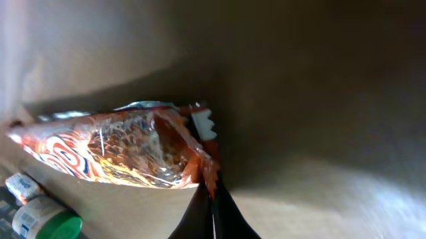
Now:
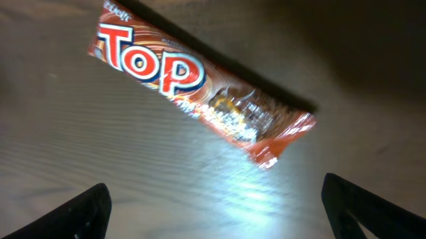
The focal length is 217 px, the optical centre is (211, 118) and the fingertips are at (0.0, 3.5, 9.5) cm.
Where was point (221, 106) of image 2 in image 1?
[112, 169]
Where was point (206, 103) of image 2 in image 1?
[103, 173]
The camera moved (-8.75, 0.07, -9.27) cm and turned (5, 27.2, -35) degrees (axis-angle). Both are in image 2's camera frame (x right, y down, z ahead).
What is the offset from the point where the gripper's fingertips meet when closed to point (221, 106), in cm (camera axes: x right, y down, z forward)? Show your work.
Match in image 1: (112, 169)
Lens distortion: small
Corrected for the turn = (112, 169) rotated by (-5, -27.2, 35) degrees = (-89, 76)
Disparity in x = -89 - 221 = -310 px
Pixels from centre = -89 - 211 = -300 px
Depth = (focal length * move right - pixels from centre * move ahead) / disparity = (217 * (-8.75) - (-300) * (-9.27)) / (-310) = (-1898.75 - 2781) / (-310) = -4679.75 / (-310) = 15.1 cm
Right of the camera = (x - centre x) * depth / focal length = (221 - 211) * 15.1 / 217 = 0.7 cm
Down from the camera = (y - centre y) * depth / focal length = (106 - 118) * 15.1 / 217 = -0.8 cm
From the fingertips = (right, down, depth) - fingertips = (0.7, -0.8, 15.1) - (0.0, 3.5, 9.5) = (0.7, -4.3, 5.6) cm
Between the fingers? no
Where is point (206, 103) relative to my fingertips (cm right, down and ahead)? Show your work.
Match in image 1: (103, 173)
Lens distortion: small
Corrected for the turn = (103, 173) rotated by (-5, -27.2, 35) degrees = (-112, 72)
Disparity in x = -112 - 206 = -318 px
Pixels from centre = -112 - 211 = -323 px
Depth = (focal length * move right - pixels from centre * move ahead) / disparity = (217 * (-8.75) - (-323) * (-9.27)) / (-318) = (-1898.75 - 2994.21) / (-318) = -4892.96 / (-318) = 15.4 cm
Right of the camera = (x - centre x) * depth / focal length = (206 - 211) * 15.4 / 217 = -0.4 cm
Down from the camera = (y - centre y) * depth / focal length = (103 - 118) * 15.4 / 217 = -1.1 cm
From the fingertips = (right, down, depth) - fingertips = (-0.4, -1.1, 15.4) - (0.0, 3.5, 9.5) = (-0.4, -4.6, 5.9) cm
Between the fingers? no
